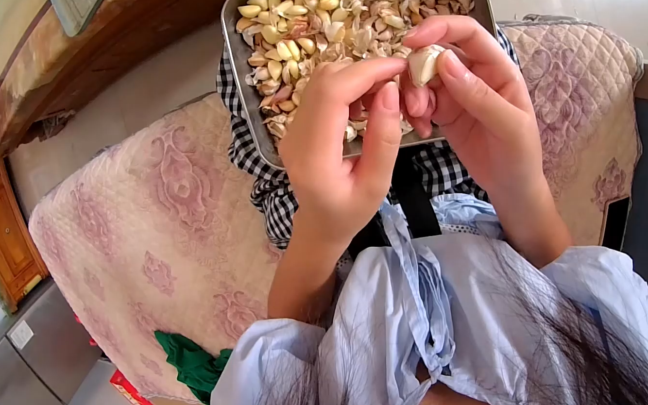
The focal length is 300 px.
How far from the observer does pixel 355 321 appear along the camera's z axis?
0.670 ft

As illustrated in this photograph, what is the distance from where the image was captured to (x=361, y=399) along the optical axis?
159mm

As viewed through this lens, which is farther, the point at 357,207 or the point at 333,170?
the point at 357,207

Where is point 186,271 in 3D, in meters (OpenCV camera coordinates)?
(-0.279, 0.137, 0.548)

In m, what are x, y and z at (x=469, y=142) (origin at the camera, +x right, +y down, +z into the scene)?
(0.091, -0.038, 0.170)

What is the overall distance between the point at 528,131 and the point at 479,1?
0.193 metres

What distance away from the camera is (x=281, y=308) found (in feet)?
0.977

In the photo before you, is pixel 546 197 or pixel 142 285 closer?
pixel 546 197

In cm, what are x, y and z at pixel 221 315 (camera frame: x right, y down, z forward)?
(-21.8, 23.4, 57.2)

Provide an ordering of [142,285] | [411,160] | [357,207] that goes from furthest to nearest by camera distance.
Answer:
[142,285] → [411,160] → [357,207]

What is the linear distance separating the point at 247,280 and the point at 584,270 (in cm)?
51.6

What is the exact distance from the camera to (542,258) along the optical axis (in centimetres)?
23.5

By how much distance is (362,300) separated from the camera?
0.217 meters

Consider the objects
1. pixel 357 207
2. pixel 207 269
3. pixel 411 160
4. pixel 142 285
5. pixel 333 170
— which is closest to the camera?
pixel 333 170

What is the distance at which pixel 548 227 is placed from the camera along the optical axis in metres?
0.195

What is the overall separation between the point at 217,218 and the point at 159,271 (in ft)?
0.728

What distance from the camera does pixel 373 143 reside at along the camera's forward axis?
138 millimetres

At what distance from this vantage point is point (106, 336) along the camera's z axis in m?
0.738

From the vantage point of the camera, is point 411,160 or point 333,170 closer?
point 333,170

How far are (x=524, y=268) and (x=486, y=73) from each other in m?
0.145

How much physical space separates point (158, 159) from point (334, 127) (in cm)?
43.8

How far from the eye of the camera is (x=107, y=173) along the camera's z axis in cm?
47.5

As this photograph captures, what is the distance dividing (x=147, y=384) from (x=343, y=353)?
1.121m
